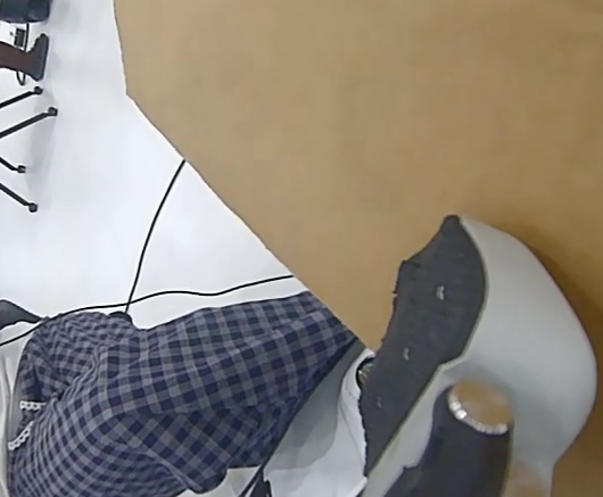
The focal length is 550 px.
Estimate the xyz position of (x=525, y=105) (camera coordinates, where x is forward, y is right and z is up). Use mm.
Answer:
(99, 36, 24)

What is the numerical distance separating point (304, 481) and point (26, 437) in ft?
1.285

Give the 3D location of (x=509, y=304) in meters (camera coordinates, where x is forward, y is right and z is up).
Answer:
(0.088, 0.029, -0.008)

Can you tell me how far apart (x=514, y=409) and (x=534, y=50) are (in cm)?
5.6

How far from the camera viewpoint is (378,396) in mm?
99

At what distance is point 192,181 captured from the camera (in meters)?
1.666

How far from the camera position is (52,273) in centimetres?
259.0

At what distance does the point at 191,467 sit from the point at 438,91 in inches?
22.96

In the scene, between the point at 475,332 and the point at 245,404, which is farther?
the point at 245,404

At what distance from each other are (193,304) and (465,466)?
1.595 metres

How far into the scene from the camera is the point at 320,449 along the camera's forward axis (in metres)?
0.676

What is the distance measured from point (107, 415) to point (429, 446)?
555 mm

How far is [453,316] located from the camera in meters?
0.092

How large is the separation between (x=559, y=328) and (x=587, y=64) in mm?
40

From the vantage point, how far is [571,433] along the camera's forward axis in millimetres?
87

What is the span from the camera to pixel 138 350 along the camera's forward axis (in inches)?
24.86

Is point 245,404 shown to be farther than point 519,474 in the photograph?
Yes

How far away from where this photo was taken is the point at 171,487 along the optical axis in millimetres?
660

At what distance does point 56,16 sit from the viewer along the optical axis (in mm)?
2820

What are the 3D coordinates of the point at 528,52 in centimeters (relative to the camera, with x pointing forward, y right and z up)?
(9.7, 3.6, 3.2)
